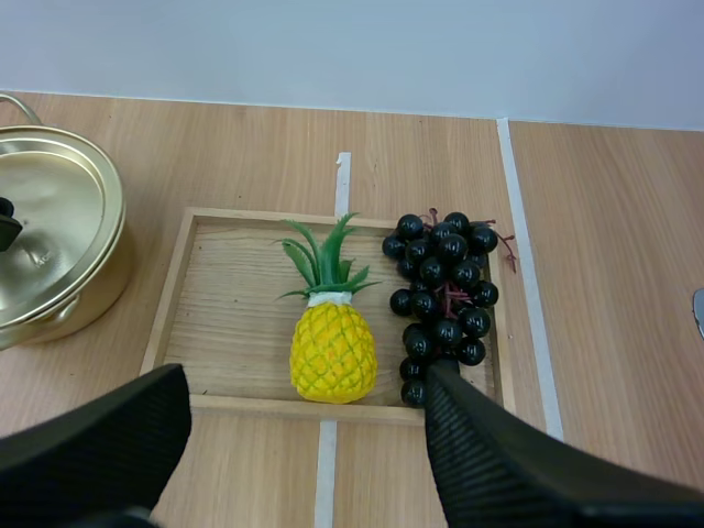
camera range gap the spot at (211, 52) over the spot at (1, 257): 0.119 m
the spot at (161, 382) vs the yellow pineapple at (333, 349) farther: The yellow pineapple at (333, 349)
the spot at (564, 25) distance to camera: 0.356 m
deeper of the spot at (194, 106) and the spot at (212, 355): The spot at (194, 106)
the spot at (139, 22) camera depth: 0.368 m
